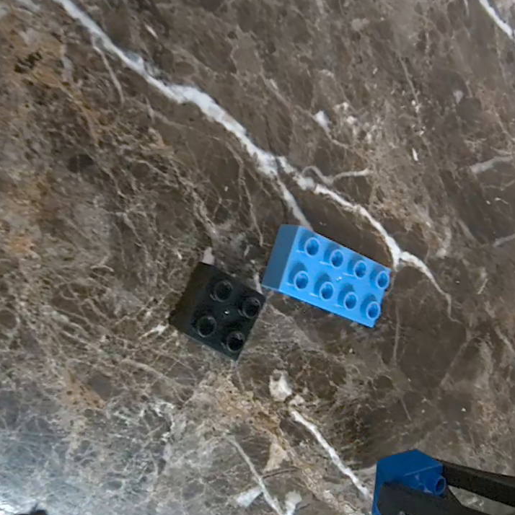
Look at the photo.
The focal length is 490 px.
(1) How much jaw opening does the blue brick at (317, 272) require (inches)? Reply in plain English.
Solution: Measured across, the blue brick at (317, 272) comes to 1.2 in.
